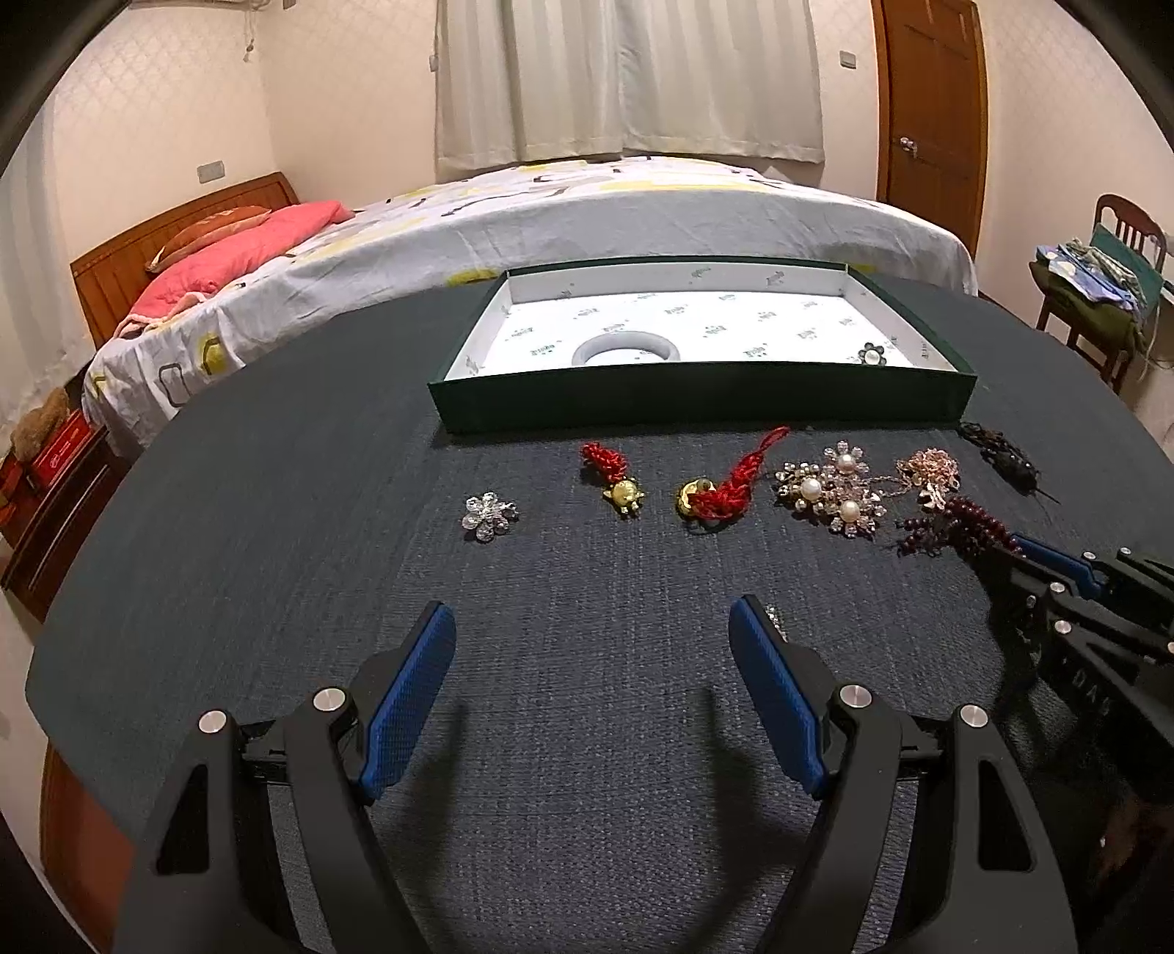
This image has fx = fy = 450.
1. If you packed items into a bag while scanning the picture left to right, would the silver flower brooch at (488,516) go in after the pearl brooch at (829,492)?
no
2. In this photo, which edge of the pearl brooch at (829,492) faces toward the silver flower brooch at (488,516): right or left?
left
